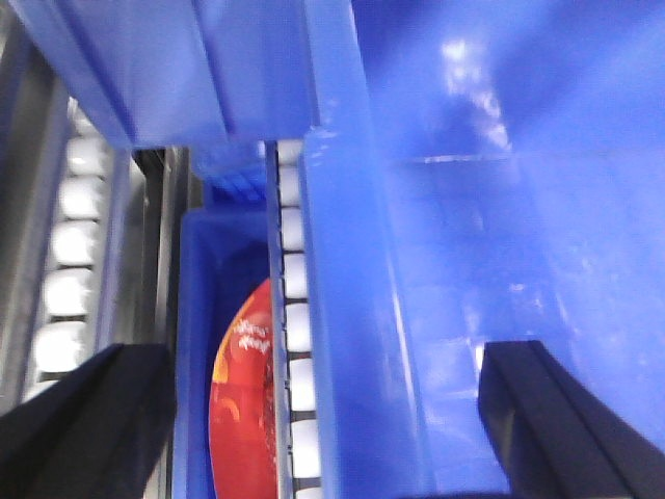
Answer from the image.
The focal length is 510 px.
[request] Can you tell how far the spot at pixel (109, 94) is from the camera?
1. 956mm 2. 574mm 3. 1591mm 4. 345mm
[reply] 4
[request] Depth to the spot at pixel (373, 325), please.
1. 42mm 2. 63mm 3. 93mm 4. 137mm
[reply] 4
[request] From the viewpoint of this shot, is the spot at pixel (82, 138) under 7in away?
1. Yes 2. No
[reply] 2
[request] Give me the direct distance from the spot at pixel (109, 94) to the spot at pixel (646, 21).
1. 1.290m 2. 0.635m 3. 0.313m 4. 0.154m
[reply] 3
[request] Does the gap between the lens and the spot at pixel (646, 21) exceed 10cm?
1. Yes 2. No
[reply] 1
